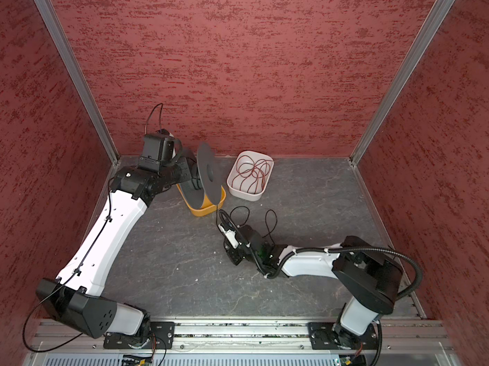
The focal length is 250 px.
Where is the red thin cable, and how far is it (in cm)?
(252, 172), 117.5 cm
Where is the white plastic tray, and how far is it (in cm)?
(250, 171), 117.9 cm
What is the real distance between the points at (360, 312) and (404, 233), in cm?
53.3
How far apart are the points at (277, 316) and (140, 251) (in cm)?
52.7
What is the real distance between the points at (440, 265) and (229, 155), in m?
0.90
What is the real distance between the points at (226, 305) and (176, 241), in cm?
29.4
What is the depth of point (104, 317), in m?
0.45
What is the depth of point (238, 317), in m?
0.80
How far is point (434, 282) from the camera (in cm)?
80.4
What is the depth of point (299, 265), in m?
0.60
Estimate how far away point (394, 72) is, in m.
0.93
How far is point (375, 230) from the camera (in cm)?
100.6
